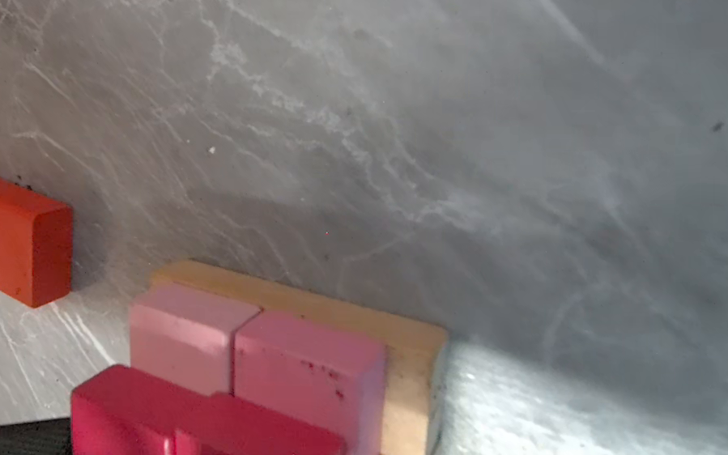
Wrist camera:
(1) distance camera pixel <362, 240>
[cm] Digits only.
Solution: 13.0
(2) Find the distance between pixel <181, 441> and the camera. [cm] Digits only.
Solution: 10.4
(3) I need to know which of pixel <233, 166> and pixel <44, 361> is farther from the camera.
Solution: pixel <44, 361>
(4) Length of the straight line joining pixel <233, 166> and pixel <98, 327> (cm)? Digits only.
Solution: 7.8
